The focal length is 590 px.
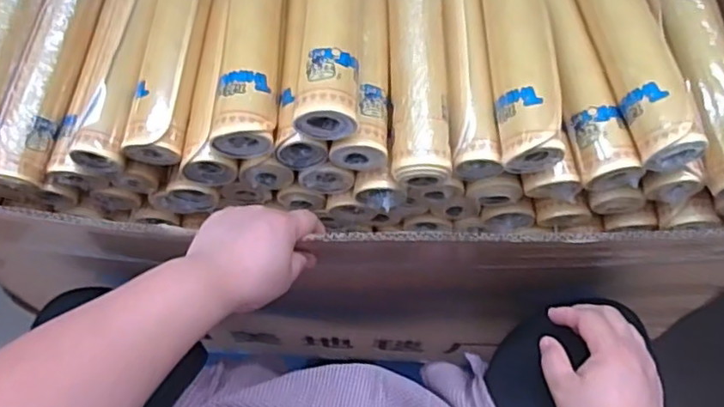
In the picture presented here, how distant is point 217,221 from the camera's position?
52.2cm

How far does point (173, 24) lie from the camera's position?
0.68 metres

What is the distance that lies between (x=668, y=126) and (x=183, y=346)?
1.631 feet

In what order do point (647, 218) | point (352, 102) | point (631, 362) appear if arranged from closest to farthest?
1. point (631, 362)
2. point (352, 102)
3. point (647, 218)

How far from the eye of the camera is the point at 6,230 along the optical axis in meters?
0.71

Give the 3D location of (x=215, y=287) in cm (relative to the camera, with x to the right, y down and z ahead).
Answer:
(-10.8, 6.0, 44.6)

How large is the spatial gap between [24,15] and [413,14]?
1.540 feet

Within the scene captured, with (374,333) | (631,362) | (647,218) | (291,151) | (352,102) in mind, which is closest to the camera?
(631,362)

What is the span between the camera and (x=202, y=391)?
601 millimetres

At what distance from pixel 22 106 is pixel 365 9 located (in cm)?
41.3

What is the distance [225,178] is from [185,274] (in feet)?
0.82

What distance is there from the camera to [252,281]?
1.559ft

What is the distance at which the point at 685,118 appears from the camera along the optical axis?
59.0 cm

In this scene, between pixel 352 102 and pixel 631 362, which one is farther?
pixel 352 102

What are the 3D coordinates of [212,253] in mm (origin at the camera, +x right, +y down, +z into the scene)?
(-120, 39, 484)

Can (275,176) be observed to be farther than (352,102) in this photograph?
Yes

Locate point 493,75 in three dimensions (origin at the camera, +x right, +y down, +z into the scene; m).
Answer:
(0.148, -0.146, 0.657)

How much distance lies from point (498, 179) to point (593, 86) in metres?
0.15

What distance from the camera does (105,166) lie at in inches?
26.32

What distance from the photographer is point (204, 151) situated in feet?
2.09

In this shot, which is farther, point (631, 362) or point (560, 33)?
point (560, 33)

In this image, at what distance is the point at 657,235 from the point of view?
54.4 cm

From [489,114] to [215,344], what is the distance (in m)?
0.60
